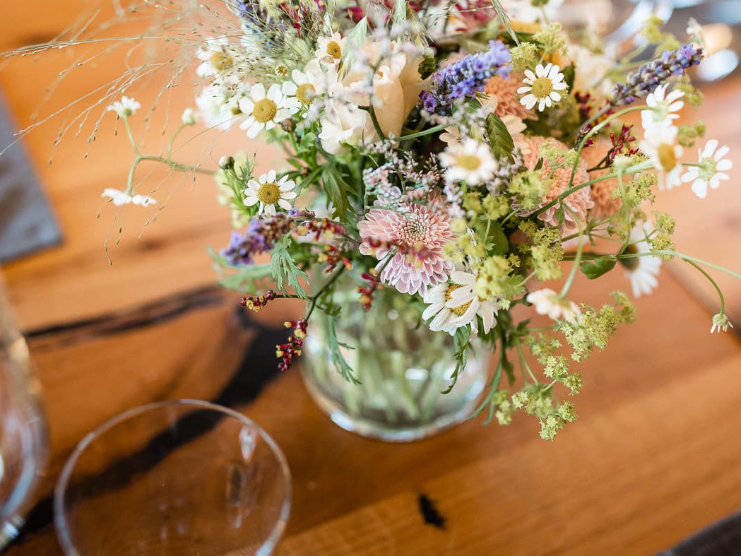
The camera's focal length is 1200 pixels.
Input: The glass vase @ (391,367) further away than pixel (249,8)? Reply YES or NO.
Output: YES
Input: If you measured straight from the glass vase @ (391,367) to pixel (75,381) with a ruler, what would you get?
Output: Approx. 6.1 inches
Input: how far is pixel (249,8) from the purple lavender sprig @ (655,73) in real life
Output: Approx. 6.3 inches
